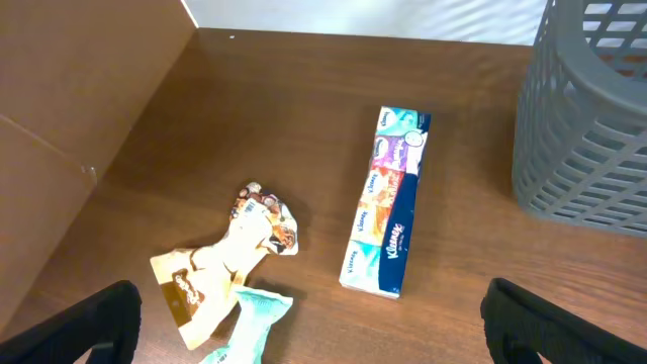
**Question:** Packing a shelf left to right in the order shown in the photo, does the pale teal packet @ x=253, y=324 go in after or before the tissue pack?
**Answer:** Before.

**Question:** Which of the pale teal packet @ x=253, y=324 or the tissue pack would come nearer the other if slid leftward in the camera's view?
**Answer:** The tissue pack.

